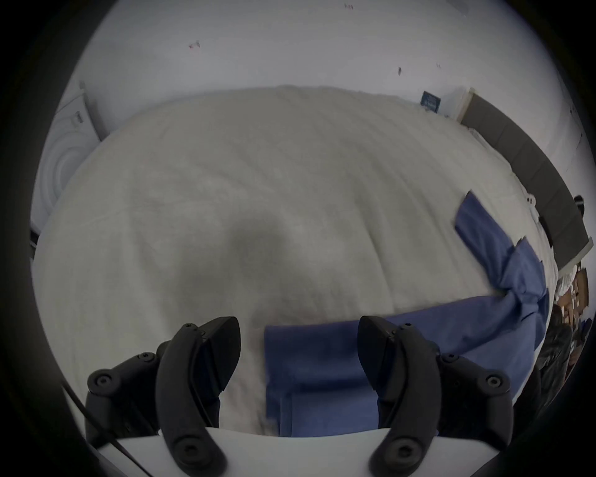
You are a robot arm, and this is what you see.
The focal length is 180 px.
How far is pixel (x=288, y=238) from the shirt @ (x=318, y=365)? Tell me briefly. Roughly 10.1 cm.
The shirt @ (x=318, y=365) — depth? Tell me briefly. I'd estimate 9.5 cm.
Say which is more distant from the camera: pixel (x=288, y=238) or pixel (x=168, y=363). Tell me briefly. Pixel (x=288, y=238), it's more distant.
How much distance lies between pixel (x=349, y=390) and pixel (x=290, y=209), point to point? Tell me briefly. I get 15.9 cm.
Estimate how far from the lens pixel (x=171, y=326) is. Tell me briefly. Roughly 10.1 cm.
